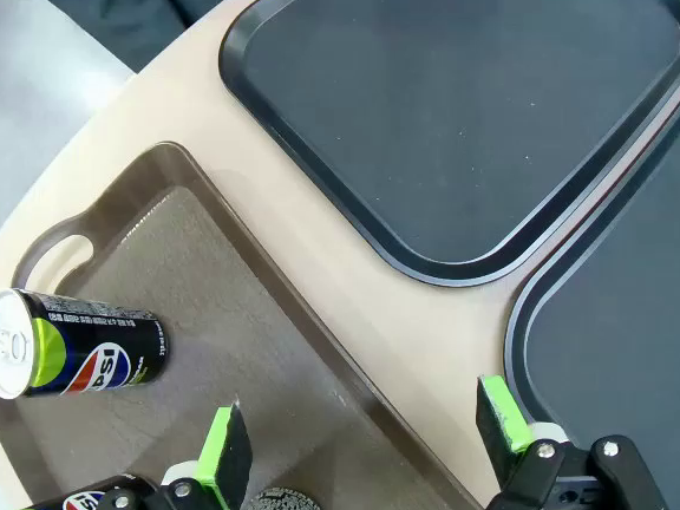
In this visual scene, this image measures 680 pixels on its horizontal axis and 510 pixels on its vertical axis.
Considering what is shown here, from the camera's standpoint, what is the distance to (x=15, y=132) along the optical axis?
1121mm

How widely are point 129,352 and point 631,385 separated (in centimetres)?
29.3

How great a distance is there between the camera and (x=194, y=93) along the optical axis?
0.938 ft

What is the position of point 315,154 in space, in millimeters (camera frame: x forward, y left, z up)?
(261, 15, 63)

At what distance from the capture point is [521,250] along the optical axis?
232 mm

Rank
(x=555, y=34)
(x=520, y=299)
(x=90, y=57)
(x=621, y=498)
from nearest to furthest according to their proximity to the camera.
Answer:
1. (x=621, y=498)
2. (x=520, y=299)
3. (x=555, y=34)
4. (x=90, y=57)

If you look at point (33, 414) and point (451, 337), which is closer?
point (451, 337)

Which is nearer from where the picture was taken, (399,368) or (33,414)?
(399,368)

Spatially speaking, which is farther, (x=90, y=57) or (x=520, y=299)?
(x=90, y=57)

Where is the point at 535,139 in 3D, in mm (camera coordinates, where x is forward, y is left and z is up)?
(241, -121, 72)

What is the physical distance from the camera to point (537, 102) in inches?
9.60

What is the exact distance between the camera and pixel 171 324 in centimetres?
25.9

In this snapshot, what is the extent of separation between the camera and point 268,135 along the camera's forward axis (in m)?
0.27

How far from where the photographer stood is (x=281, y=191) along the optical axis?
263mm

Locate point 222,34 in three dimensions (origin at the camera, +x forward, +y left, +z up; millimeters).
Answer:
(292, 90, 170)

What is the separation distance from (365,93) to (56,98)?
1.32m

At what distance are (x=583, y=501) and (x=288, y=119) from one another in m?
0.26

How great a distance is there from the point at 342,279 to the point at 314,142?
0.09 meters

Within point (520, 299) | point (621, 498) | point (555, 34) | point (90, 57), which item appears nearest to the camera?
point (621, 498)

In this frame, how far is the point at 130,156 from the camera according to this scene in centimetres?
28.6

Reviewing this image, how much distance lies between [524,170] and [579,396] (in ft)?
0.45

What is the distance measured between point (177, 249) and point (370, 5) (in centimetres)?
21.8

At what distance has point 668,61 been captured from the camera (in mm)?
232
